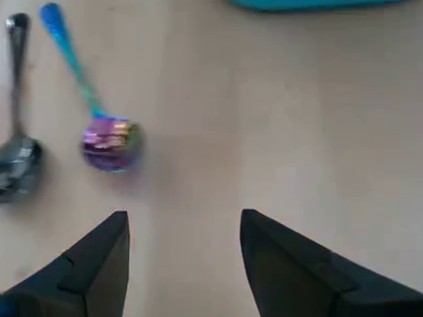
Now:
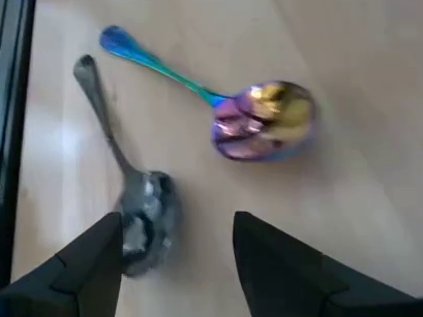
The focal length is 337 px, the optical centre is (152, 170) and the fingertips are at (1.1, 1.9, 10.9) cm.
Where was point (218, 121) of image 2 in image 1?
[89, 131]
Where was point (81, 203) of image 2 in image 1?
out of view
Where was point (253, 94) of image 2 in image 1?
[116, 125]
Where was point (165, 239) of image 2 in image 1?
[20, 189]
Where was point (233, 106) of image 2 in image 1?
[104, 126]
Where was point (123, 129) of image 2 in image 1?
[28, 94]
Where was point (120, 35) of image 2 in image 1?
[59, 21]
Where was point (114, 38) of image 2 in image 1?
[53, 20]
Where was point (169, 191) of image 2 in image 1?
[37, 162]
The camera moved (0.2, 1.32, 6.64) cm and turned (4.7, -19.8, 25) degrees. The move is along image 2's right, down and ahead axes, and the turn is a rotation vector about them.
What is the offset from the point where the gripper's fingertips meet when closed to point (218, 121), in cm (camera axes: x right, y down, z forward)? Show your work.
In image 1: (89, 131)
Lens distortion: small
Without the rotation = (89, 131) rotated by (-4.7, 19.8, -25) degrees = (199, 163)
Shift in y = 163 − 121 = 42 px
Pixels from centre = 163 − 170 = -7 px
Depth = (focal length × move down − pixels from centre × move ahead) ÷ shift = (337 × 1.32 − (-7) × 6.64) ÷ 42 = (444.84 − (-46.48)) ÷ 42 = 491.32 ÷ 42 = 11.7 cm
Right of the camera = (x − centre x) × depth ÷ focal length = (218 − 152) × 11.7 ÷ 337 = 2.3 cm
Down from the camera = (y − centre y) × depth ÷ focal length = (121 − 170) × 11.7 ÷ 337 = -1.7 cm
From the fingertips = (right, down, depth) − fingertips = (2.3, -1.7, 11.7) − (1.1, 1.9, 10.9) = (1.2, -3.6, 0.8) cm
Between the fingers? no
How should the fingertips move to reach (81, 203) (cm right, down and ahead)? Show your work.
In image 1: out of view, so can't triangulate
Estimated depth ≈ 18.4 cm
Right of the camera = (x − centre x) × depth ÷ focal length = (81 − 152) × 18.4 ÷ 337 = -3.9 cm
Down from the camera = (y − centre y) × depth ÷ focal length = (203 − 170) × 18.4 ÷ 337 = 1.8 cm
From the fingertips = (right, down, depth) − fingertips = (-3.9, 1.8, 18.4) − (1.1, 1.9, 10.9) = (-5.0, -0.1, 7.5) cm
Between the fingers? no
